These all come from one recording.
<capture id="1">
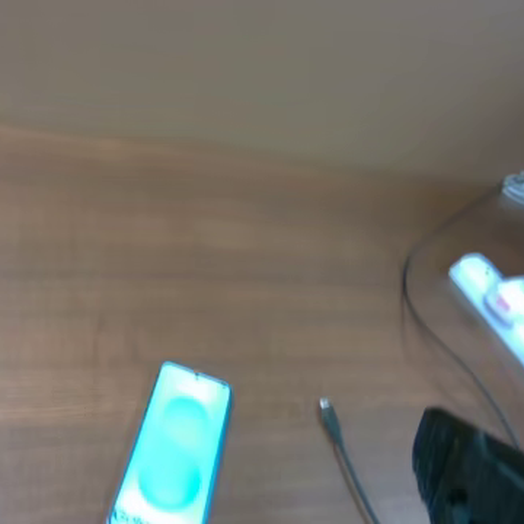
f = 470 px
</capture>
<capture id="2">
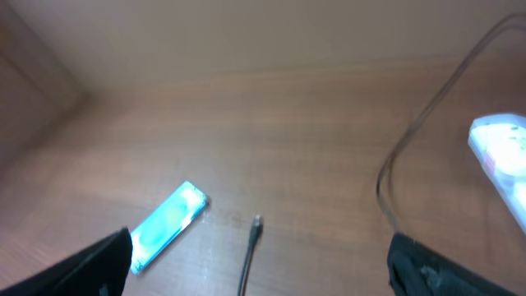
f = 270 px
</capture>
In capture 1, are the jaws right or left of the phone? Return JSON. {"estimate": "right"}
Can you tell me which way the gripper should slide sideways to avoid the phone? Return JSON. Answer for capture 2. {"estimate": "right"}
